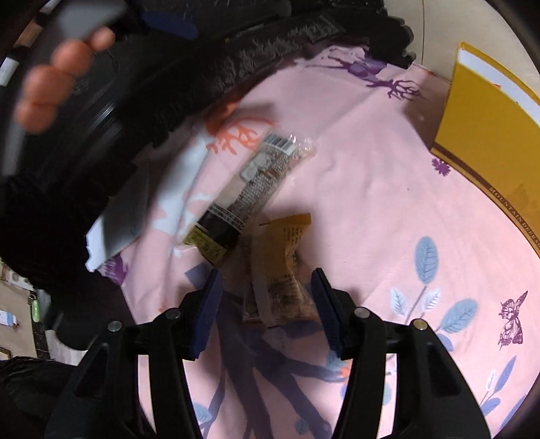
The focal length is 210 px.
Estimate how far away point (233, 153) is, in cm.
24.1
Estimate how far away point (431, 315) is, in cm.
11.7
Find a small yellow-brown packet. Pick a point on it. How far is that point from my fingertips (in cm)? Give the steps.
Where the fingertips would meet: pixel (269, 278), depth ≈ 12.9 cm
Small yellow-brown packet: pixel (282, 299), depth ≈ 14.1 cm
Ahead = object depth - fingertip depth = 14.1 - 12.9 = 1.2 cm
Right of the fingertips ≈ 0.9 cm
Down from the fingertips ≈ 1.9 cm
Total distance = √(ahead² + right² + down²) = √(1.2² + 0.9² + 1.9²) = 2.4 cm
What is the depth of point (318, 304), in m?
0.100
